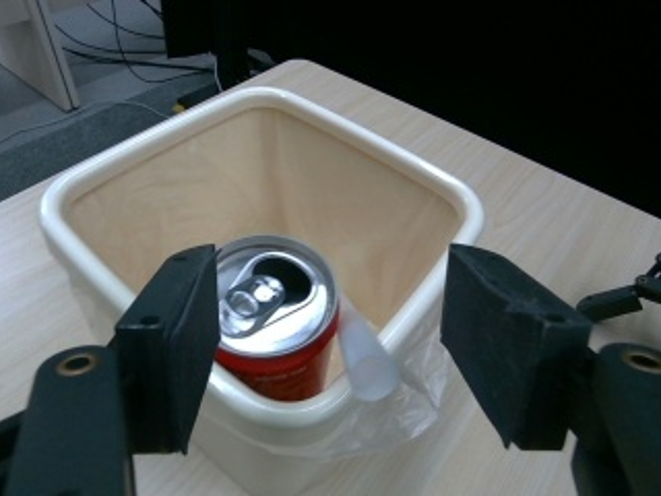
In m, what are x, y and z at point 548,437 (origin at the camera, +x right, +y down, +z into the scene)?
(0.036, 0.031, 0.076)

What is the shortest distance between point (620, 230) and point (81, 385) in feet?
1.638

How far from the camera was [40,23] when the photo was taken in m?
1.336

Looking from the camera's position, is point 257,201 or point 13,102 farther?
point 13,102

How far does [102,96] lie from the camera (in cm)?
160.5

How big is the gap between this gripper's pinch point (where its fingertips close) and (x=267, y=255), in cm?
6.8

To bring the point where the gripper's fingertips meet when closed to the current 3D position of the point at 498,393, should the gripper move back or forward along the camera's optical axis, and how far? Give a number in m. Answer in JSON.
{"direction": "back", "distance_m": 0.032}

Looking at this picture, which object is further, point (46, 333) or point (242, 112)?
point (46, 333)

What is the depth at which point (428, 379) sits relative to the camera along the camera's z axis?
22.1 cm

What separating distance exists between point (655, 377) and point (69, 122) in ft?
5.836

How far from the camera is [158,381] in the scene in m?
0.069

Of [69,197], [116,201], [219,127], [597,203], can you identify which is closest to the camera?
[69,197]

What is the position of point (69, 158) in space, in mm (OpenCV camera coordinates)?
(-838, -288, 1377)

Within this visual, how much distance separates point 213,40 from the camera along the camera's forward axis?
144.7 cm

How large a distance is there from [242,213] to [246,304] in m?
0.157

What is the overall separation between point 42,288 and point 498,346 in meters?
0.349

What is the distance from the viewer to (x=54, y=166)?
1346 millimetres

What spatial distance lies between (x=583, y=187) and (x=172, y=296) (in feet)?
1.674

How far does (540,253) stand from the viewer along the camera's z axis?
0.416 m

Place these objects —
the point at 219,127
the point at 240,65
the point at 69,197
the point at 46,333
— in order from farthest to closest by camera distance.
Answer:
the point at 240,65 → the point at 46,333 → the point at 219,127 → the point at 69,197

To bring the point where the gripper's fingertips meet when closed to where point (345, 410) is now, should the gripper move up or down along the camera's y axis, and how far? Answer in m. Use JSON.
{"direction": "down", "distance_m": 0.046}

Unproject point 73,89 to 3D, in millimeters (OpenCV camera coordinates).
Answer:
(-910, -560, 1519)

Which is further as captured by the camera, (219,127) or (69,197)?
(219,127)

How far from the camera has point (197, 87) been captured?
67.30 inches

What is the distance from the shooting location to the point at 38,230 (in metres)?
0.362

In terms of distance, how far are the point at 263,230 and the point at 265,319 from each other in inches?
7.05

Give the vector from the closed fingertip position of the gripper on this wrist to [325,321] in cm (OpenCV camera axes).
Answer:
(-0.4, 1.8, 4.5)
